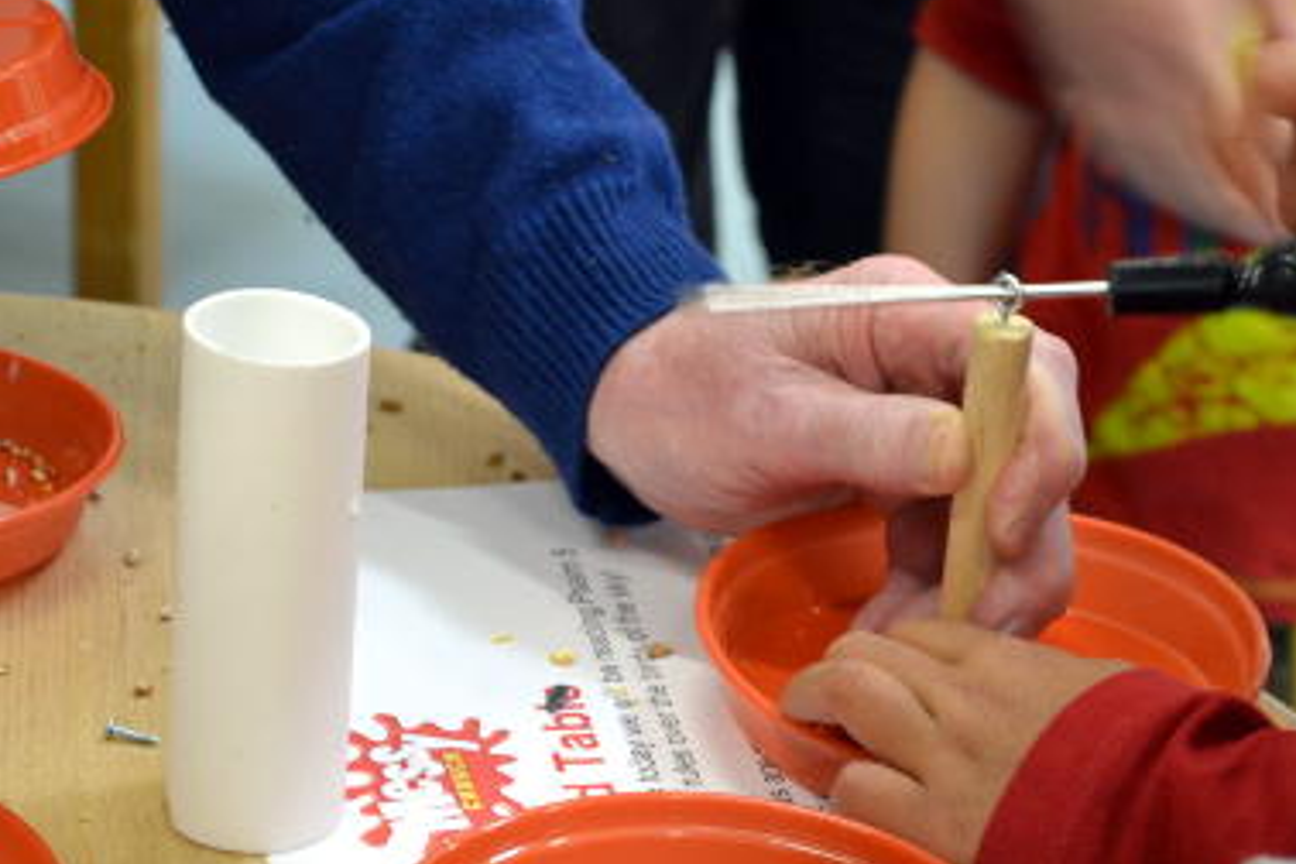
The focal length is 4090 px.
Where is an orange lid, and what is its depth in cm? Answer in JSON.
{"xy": [848, 564], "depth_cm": 120.3}
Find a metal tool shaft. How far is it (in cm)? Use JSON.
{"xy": [879, 293], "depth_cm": 111.3}
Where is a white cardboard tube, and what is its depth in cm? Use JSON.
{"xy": [262, 567], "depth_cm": 102.0}
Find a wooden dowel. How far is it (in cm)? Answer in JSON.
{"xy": [989, 450], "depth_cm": 110.0}
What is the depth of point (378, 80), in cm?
122.7
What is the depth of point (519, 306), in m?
1.217
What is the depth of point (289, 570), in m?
1.021
